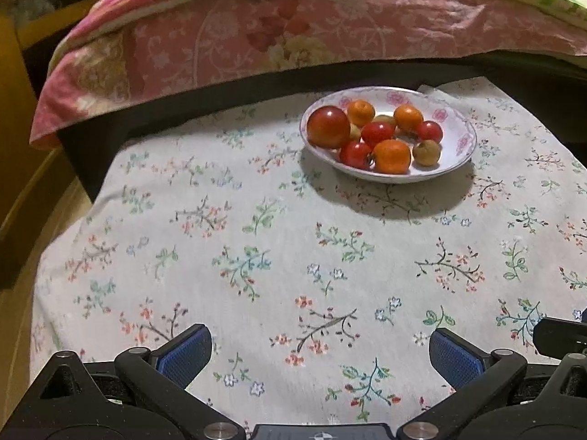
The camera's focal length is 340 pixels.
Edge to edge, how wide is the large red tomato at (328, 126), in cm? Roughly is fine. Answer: 4 cm
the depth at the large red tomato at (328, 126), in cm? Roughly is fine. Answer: 29 cm
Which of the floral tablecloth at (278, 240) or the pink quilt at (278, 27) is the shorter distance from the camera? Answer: the floral tablecloth
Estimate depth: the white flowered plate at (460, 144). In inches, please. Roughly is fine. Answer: 13 in
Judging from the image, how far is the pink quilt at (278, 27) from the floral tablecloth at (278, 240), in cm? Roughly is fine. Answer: 28 cm
